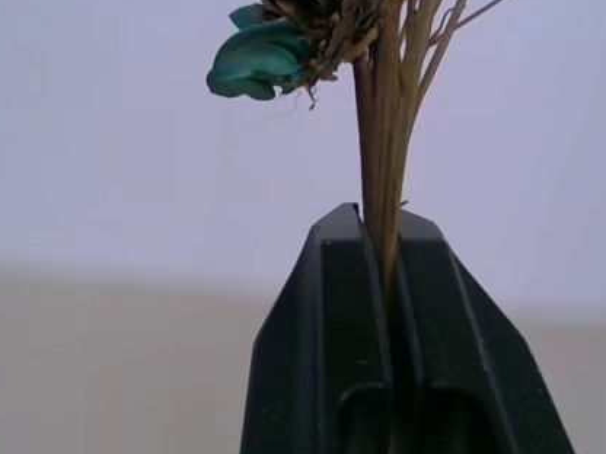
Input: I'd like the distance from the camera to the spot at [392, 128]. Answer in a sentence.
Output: I'd say 8.1 centimetres.
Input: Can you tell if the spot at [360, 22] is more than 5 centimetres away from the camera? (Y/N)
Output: Y
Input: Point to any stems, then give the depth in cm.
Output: [385, 120], 8.1 centimetres
